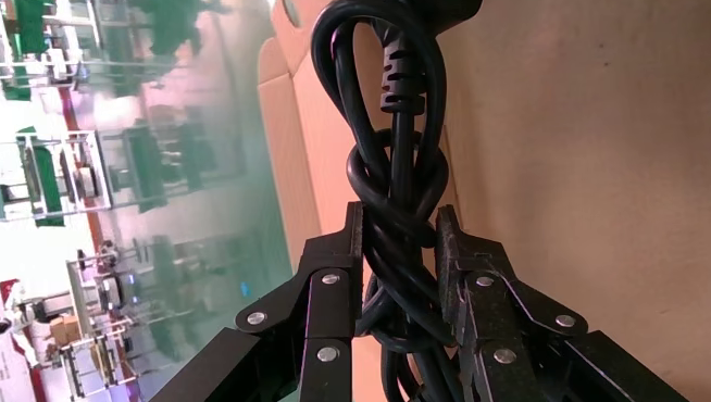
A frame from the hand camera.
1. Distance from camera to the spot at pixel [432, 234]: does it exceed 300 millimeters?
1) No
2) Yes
1)
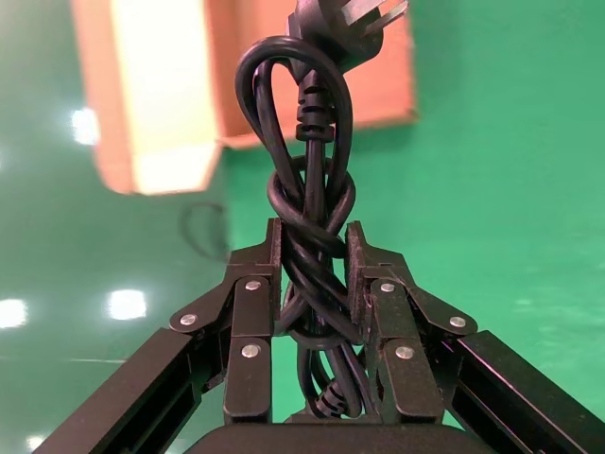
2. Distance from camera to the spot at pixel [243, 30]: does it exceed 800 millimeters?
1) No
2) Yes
1)
